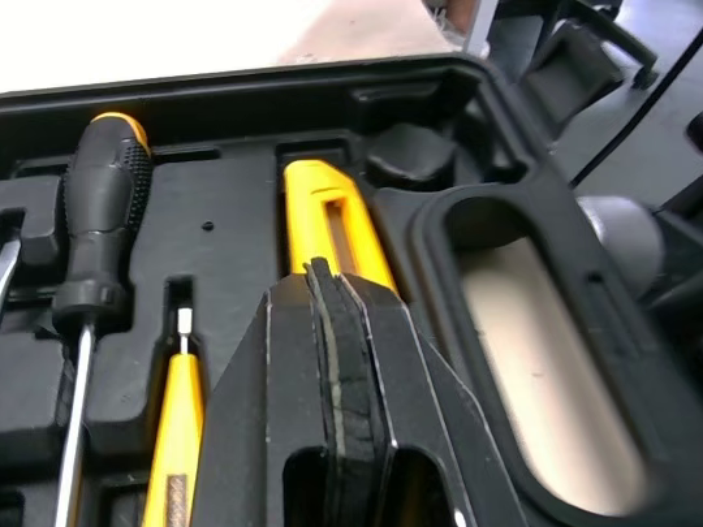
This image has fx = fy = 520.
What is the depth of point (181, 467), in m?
0.111
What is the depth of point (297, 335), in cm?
6.9
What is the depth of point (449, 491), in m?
0.054
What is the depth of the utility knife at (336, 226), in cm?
14.7
